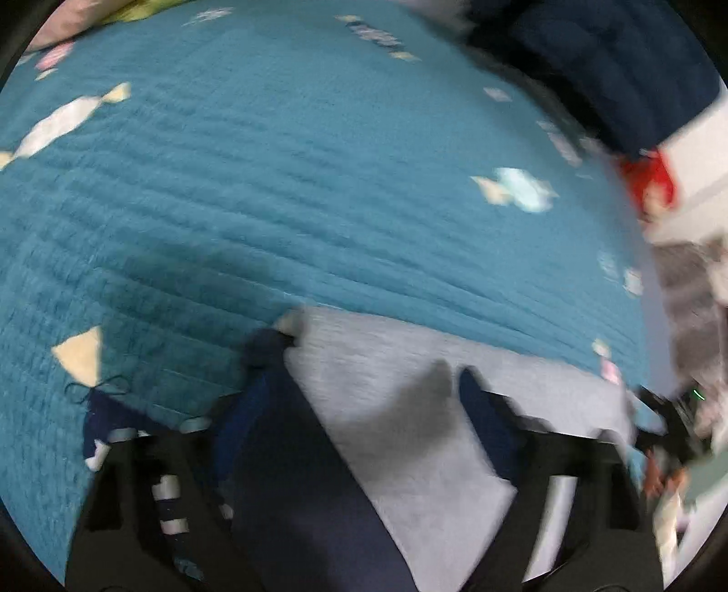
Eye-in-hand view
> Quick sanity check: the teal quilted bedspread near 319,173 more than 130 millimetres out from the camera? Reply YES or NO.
YES
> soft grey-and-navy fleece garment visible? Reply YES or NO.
YES
